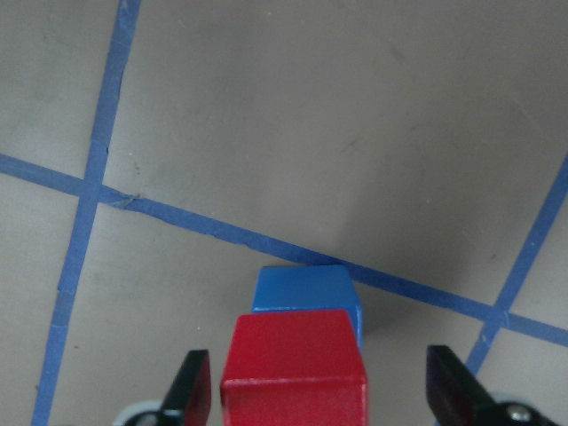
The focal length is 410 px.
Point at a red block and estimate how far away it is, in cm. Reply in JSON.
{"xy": [295, 373], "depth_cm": 14.0}
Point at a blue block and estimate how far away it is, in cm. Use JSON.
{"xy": [304, 287], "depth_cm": 20.0}
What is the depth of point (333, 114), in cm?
20.8
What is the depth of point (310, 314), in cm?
17.3
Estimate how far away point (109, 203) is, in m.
0.219
